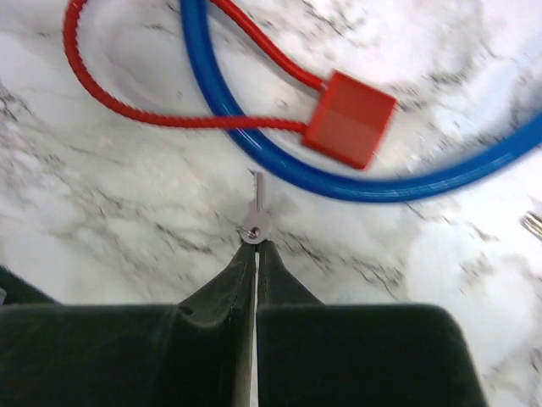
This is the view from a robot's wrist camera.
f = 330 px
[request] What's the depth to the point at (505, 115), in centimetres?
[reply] 15.3
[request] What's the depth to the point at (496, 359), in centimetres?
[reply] 17.3
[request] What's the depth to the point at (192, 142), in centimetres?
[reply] 15.9
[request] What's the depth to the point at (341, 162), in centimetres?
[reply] 14.4
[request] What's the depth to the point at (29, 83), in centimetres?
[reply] 15.6
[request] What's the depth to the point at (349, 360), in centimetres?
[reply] 3.1
